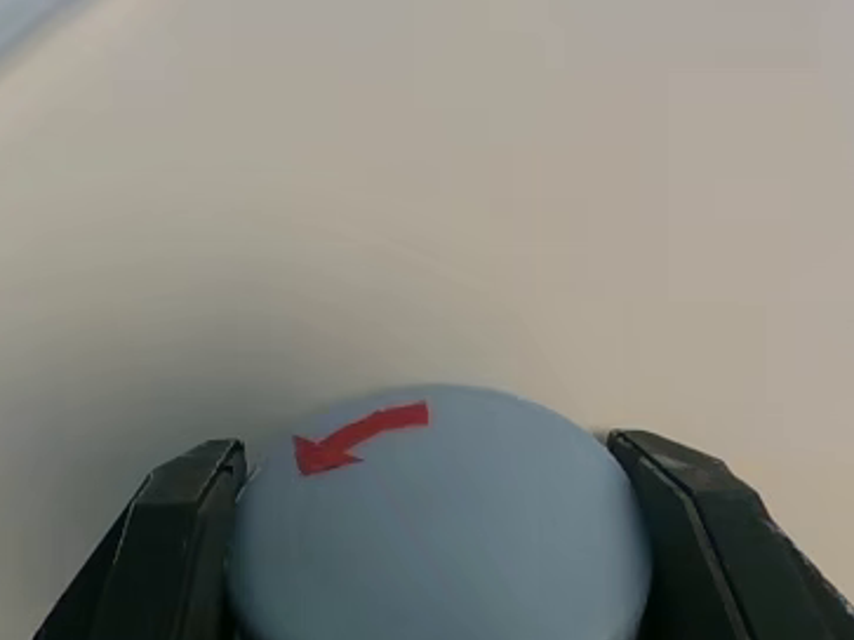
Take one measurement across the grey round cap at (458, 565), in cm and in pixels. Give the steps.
True span ≈ 4.7 cm
Opposite edges: (239, 620), (641, 520)
Span in pixels = √((641 − 239)² + (620 − 520)²) = 414 px
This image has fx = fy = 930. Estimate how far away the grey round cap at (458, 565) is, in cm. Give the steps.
Distance = focal length × true span / span in pixels = 930 × 4.7 / 414 = 10.6 cm
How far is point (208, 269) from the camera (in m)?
0.160
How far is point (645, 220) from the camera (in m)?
0.154
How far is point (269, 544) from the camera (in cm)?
10.5
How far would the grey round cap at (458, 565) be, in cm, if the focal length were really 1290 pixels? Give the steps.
Distance = focal length × true span / span in pixels = 1290 × 4.7 / 414 = 14.6 cm
